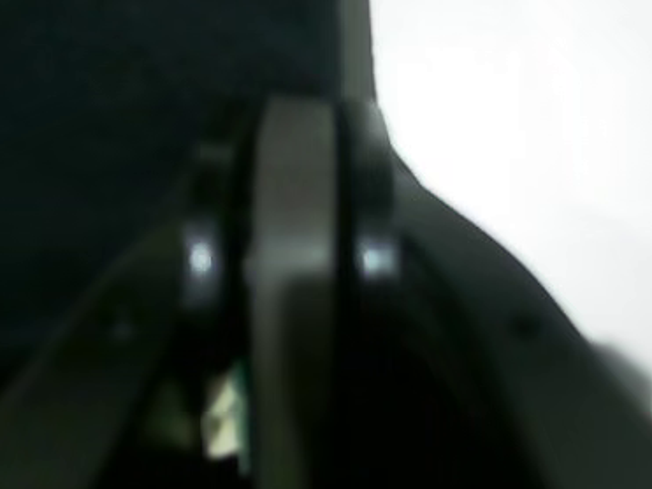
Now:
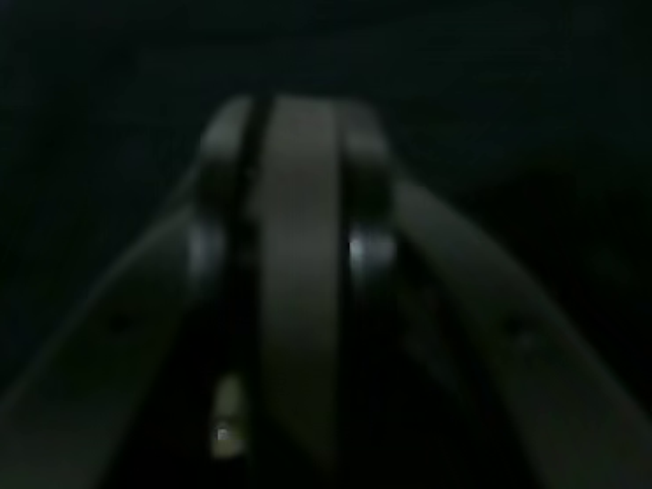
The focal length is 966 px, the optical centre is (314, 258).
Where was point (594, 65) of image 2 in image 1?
out of view
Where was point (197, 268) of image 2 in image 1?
on the gripper
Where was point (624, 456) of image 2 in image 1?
on the gripper
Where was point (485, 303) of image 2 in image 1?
on the gripper
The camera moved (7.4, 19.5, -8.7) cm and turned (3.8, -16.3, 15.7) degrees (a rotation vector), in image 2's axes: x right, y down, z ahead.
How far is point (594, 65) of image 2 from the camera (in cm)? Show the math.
Same point in image 1: out of view, so can't triangulate
Estimated depth ≈ 14.7 cm
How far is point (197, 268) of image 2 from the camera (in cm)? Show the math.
Same point in image 1: it moves with the camera, so can't triangulate
Estimated depth ≈ 9.3 cm
